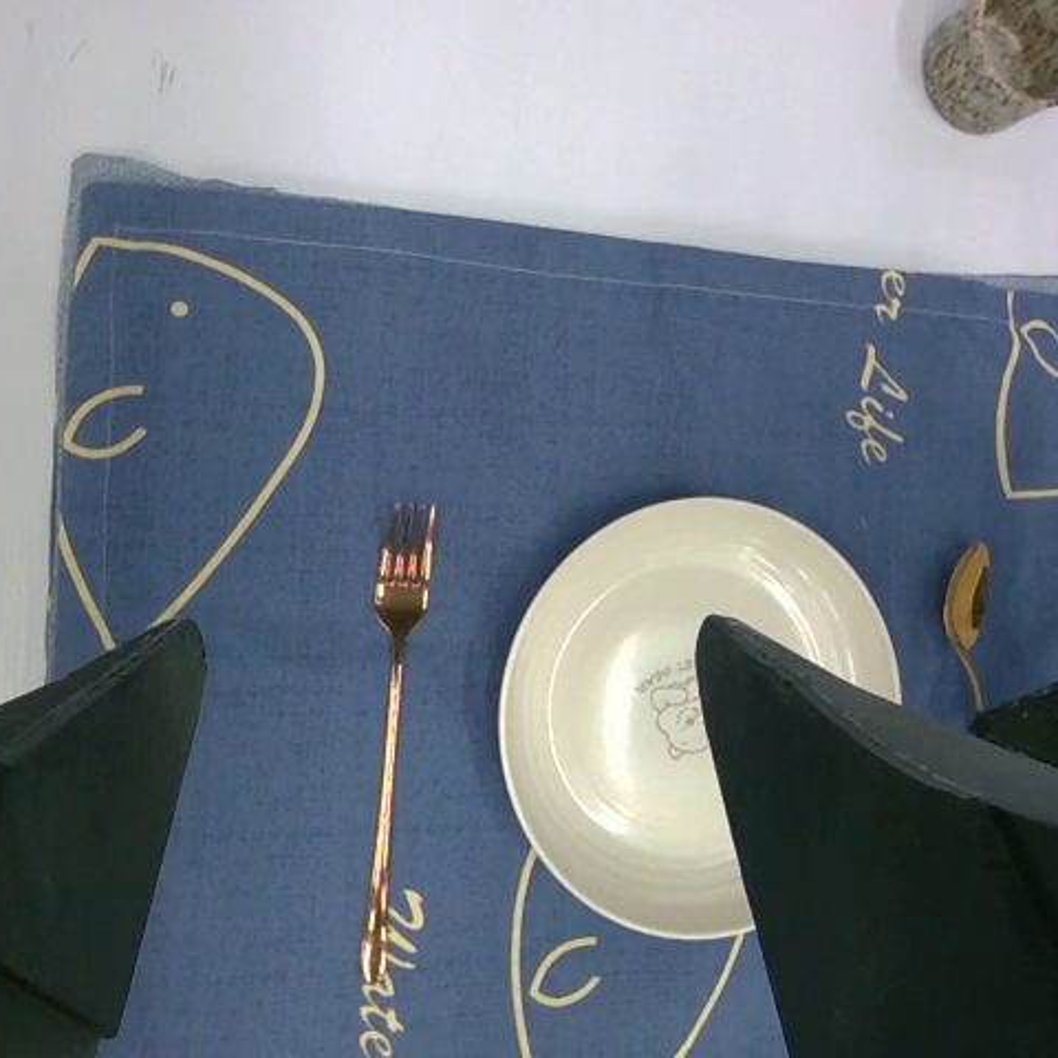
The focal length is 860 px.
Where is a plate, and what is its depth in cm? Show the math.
Location: (609, 765)
Edge pixels: (564, 885), (797, 523)
Size in pixels = √((797 - 564)² + (885 - 523)²) = 431 px
Actual size ≈ 19.5 cm
Distance from the camera = focal length × actual size / size in pixels = 860 × 19.5 / 431 = 38.9 cm
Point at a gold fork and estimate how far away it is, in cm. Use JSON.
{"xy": [408, 552], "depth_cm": 38.6}
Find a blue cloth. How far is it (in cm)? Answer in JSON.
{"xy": [545, 384], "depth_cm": 40.1}
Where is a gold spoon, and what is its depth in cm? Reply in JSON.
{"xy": [966, 600], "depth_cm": 43.5}
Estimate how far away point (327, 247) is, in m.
0.378
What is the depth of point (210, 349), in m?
0.370
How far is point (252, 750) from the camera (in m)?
0.370
